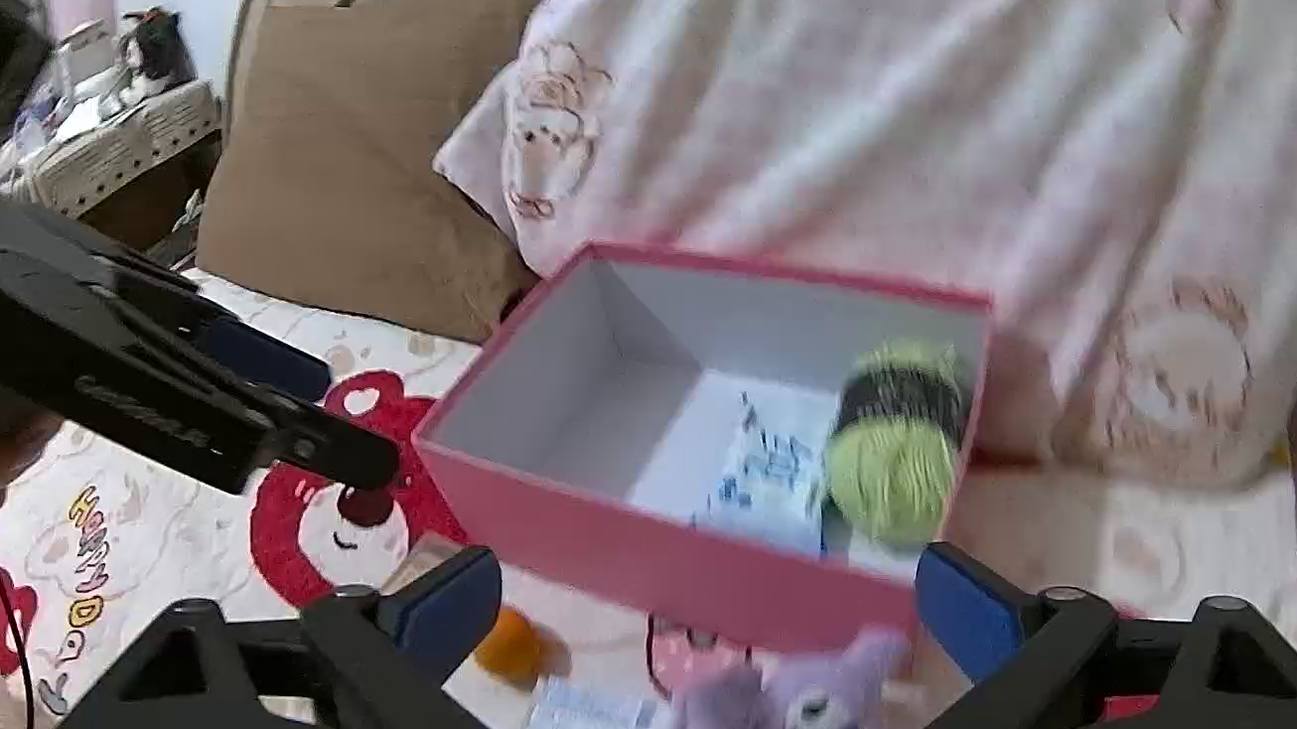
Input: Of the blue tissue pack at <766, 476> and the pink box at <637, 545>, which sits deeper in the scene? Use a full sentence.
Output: Of the blue tissue pack at <766, 476> and the pink box at <637, 545>, the one with the larger depth is the blue tissue pack.
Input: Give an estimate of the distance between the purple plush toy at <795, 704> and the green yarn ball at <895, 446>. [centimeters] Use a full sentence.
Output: Measured in 3D, the distance from the purple plush toy at <795, 704> to the green yarn ball at <895, 446> is 14.9 cm.
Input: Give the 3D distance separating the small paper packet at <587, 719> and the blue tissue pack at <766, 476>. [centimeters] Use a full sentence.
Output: The small paper packet at <587, 719> and the blue tissue pack at <766, 476> are 18.3 cm apart.
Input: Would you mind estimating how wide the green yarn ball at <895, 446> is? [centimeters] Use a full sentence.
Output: For the green yarn ball at <895, 446>, the width is 7.2 cm.
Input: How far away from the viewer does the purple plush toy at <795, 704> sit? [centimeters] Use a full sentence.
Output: The distance between the lens and the purple plush toy at <795, 704> is 31.5 cm.
